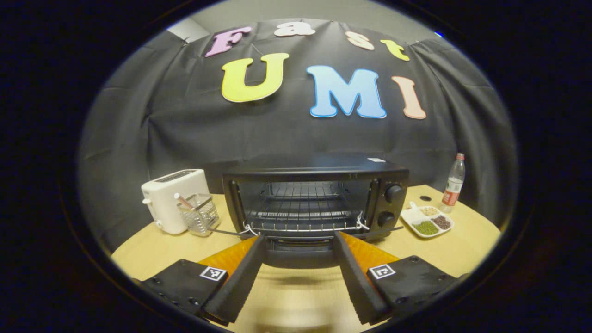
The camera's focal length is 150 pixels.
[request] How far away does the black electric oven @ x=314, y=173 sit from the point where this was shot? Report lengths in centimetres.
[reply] 24.4 cm
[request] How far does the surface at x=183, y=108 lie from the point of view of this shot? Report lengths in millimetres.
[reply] 545 mm
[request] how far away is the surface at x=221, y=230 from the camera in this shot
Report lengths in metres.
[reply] 0.373 m
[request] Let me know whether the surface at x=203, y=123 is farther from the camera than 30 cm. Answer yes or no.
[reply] yes
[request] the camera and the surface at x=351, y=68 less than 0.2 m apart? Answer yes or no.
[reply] no
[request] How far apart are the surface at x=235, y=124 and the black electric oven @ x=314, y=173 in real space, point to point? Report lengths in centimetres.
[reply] 50.7 cm
